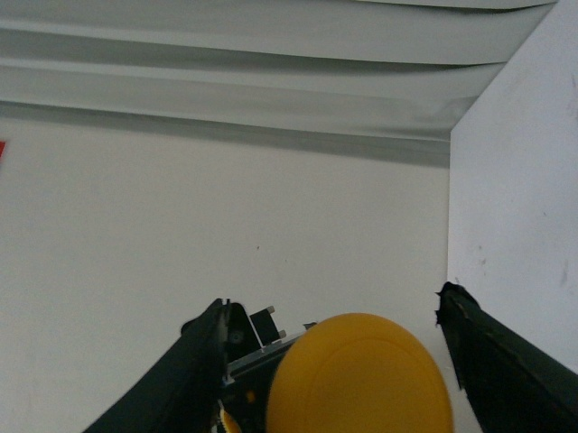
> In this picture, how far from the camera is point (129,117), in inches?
about 34.8in
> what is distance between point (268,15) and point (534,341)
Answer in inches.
about 22.3in
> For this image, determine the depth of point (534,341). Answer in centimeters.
about 46.0cm
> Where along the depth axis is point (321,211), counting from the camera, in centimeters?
about 80.8cm
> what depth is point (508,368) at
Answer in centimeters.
about 7.1cm
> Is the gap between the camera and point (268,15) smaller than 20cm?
no
